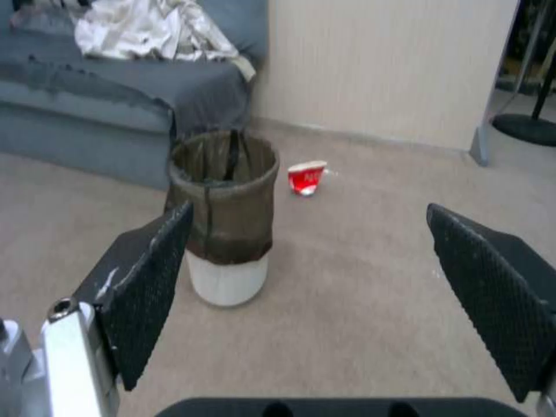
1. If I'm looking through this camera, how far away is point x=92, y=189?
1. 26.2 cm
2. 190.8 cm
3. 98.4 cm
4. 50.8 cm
3.
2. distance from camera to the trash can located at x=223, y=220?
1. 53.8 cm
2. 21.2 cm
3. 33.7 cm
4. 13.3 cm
1.
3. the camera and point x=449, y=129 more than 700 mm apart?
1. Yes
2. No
1.
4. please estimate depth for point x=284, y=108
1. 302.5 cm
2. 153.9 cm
2.
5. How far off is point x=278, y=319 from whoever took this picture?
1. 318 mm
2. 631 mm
2.
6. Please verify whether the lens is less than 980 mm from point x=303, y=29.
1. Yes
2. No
2.
